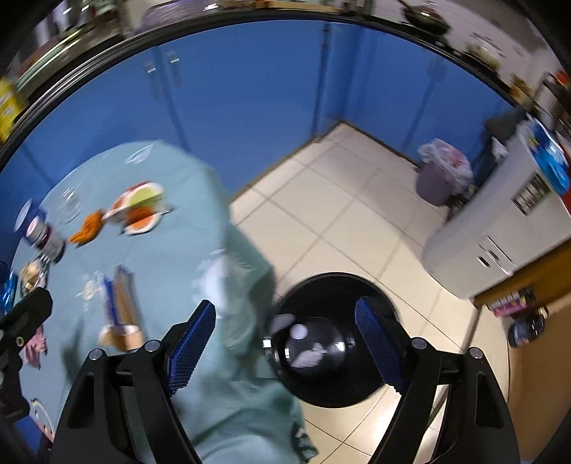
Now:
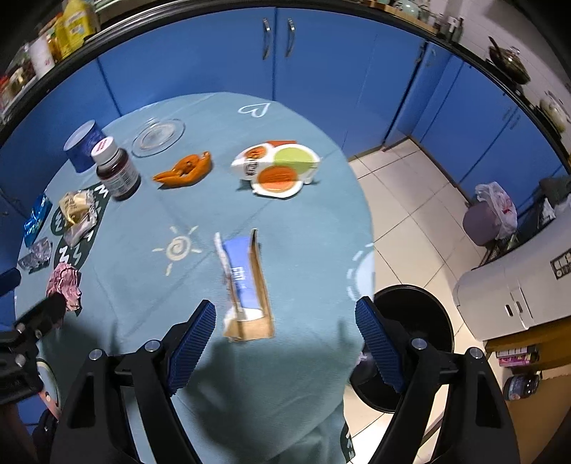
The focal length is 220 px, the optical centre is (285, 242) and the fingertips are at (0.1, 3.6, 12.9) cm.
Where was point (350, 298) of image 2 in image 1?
[195, 303]
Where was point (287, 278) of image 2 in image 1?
[150, 297]
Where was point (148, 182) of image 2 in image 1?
[69, 244]
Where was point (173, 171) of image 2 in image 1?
[81, 231]
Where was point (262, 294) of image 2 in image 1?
[126, 313]
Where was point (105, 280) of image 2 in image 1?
[56, 324]
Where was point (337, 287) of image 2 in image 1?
[185, 296]
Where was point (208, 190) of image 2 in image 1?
[103, 239]
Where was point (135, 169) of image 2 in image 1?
[60, 236]
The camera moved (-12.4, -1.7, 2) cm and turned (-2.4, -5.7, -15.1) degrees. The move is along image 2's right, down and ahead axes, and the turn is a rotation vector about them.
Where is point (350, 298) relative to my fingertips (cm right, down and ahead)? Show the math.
Same point in image 1: (195, 303)
Lens distortion: too large to triangulate
Estimated depth ≈ 16.9 cm
Right of the camera ≈ 5.3 cm
Down from the camera ≈ 4.5 cm
From the fingertips = (right, down, depth) − fingertips = (5.3, 4.5, 16.9) − (0.1, 3.6, 12.9) = (5.2, 0.9, 4.0) cm
Between the fingers? no
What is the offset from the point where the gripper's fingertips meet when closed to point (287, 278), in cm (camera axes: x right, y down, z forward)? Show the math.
Same point in image 1: (150, 297)
Lens distortion: too large to triangulate
Estimated depth ≈ 17.4 cm
Right of the camera = (x − centre x) × depth / focal length = (287 − 285) × 17.4 / 220 = 0.2 cm
Down from the camera = (y − centre y) × depth / focal length = (278 − 242) × 17.4 / 220 = 2.8 cm
From the fingertips = (right, down, depth) − fingertips = (0.2, 2.8, 17.4) − (0.1, 3.6, 12.9) = (0.1, -0.8, 4.5) cm
Between the fingers? no
